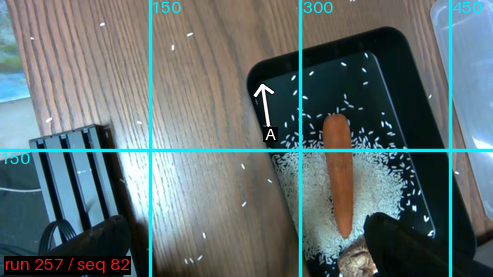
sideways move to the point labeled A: 1.6 centimetres to the right.
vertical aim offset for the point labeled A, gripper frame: 0.4 centimetres up.
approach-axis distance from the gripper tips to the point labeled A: 20.7 centimetres.
